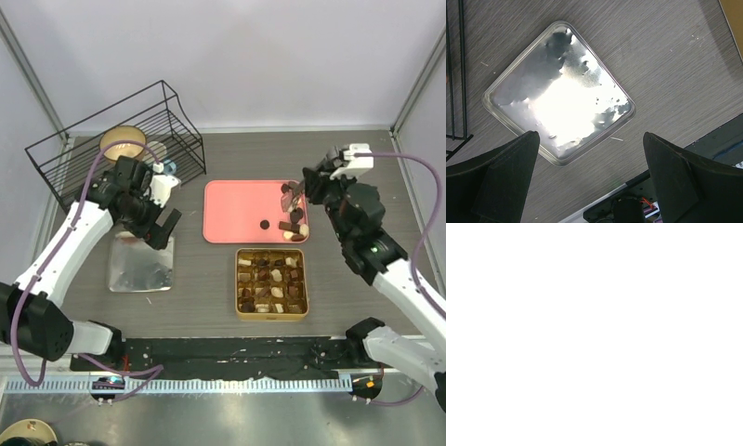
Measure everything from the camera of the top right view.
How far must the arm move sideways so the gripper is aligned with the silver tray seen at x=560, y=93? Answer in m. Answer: Left by 0.051 meters
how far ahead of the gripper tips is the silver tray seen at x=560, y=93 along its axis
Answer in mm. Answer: 127 millimeters
